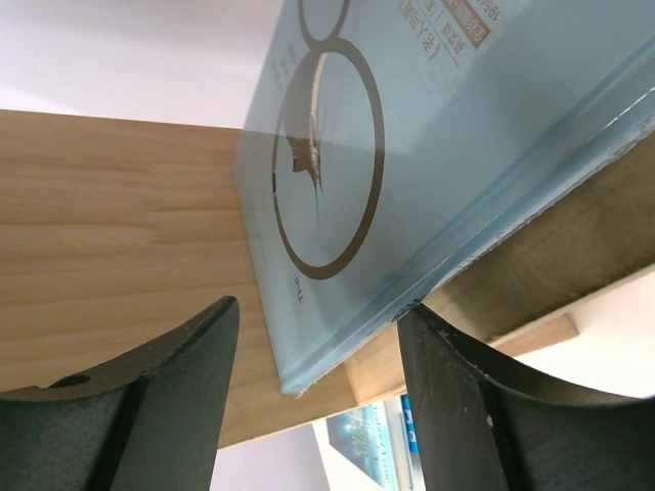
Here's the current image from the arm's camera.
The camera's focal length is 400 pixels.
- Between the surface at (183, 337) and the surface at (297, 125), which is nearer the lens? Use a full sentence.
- Comparing how far the surface at (297, 125) and the surface at (183, 337) are from the camera, the nearer is the surface at (183, 337).
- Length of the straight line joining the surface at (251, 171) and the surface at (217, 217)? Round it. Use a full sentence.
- The Euclidean distance from the surface at (251, 171) to the surface at (217, 217) measures 4 centimeters.
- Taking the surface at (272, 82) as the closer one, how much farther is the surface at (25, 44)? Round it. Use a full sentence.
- The depth offset of the surface at (25, 44) relative to the surface at (272, 82) is 8 centimeters.
